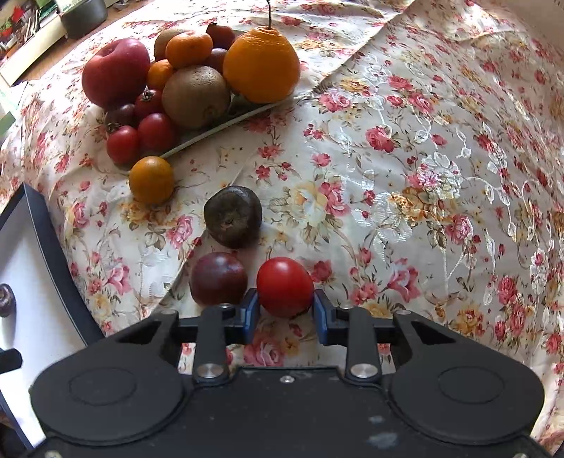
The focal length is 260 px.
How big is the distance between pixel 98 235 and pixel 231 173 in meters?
0.125

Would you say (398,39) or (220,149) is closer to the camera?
(220,149)

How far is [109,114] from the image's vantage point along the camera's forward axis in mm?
183

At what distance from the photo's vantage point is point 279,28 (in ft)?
0.835

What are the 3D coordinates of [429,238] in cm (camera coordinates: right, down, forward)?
(10.1, 0.5, 16.9)

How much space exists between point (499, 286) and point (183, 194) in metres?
0.266

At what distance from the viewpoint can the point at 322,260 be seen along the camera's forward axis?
0.167 metres

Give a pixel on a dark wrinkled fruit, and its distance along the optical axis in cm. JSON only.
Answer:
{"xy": [233, 216], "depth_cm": 16.3}

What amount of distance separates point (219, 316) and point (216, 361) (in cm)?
2.9

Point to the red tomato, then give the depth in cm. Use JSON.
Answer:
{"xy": [284, 286], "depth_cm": 12.5}

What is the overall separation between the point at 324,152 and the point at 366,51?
163 mm

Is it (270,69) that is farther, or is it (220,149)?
(220,149)

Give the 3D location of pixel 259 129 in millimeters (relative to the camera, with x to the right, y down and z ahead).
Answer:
(-24, -85, 208)

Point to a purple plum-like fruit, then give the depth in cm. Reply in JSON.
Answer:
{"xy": [218, 283], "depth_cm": 14.5}

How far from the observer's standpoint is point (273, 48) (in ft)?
0.549

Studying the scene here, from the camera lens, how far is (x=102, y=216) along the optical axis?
0.175 m

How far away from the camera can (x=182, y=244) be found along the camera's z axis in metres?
0.176

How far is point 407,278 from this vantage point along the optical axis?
6.37 inches

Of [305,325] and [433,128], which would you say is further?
[433,128]

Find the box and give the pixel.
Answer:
(53, 254)

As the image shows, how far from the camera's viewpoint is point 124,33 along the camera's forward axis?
0.948 feet
